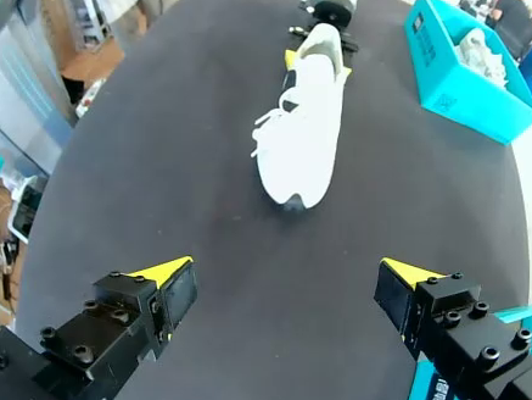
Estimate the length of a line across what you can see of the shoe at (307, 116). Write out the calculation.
Real span: about 9.0 cm
Endpoints: (272, 110), (339, 122)
Span in pixels = sqrt((339 - 272)^2 + (122 - 110)^2) = 68 px
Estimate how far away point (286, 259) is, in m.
0.317
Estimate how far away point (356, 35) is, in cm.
55.7
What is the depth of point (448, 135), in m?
0.458
